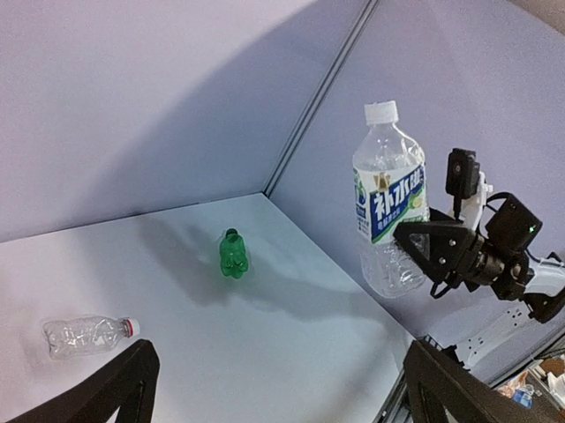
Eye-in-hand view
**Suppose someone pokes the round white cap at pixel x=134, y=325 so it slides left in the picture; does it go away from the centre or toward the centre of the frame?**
away from the centre

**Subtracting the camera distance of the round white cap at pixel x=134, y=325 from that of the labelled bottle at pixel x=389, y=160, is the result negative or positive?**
negative

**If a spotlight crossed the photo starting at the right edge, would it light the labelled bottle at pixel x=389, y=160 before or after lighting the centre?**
before

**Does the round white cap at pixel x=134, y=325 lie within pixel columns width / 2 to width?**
no

